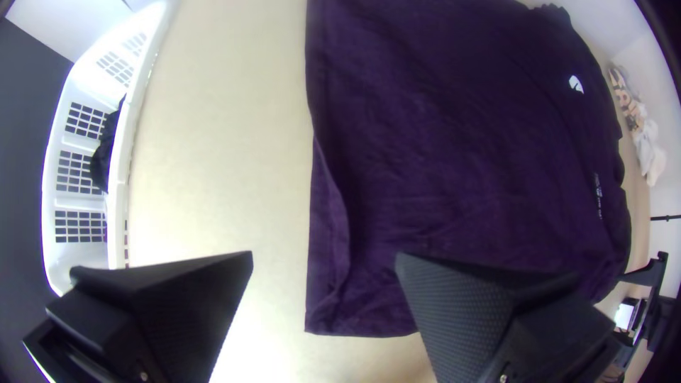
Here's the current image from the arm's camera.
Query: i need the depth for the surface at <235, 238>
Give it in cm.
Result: roughly 22.4 cm
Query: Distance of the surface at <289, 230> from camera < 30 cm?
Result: yes
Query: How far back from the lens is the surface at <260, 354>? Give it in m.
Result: roughly 0.212 m
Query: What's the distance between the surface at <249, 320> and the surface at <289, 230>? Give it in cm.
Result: roughly 10.4 cm
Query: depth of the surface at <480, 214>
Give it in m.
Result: roughly 0.201 m
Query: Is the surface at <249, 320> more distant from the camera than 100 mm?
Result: yes
